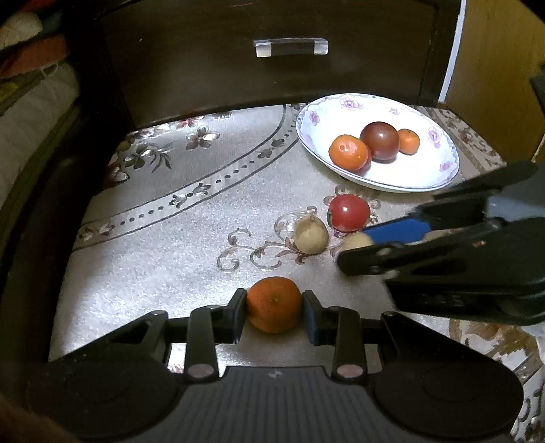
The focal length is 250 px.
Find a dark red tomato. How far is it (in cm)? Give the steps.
Pixel: (349, 213)
Opposite edges: (328, 209), (369, 218)
Span in pixels = sqrt((369 - 328)^2 + (218 - 209)^2) = 42 px
Real span: about 3.2 cm
Depth = focal length * real span / span in pixels = 250 * 3.2 / 42 = 19.0 cm
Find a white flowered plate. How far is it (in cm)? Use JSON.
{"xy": [332, 116], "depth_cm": 27.4}
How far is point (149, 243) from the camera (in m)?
0.195
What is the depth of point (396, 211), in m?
0.209
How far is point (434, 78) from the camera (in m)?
0.287
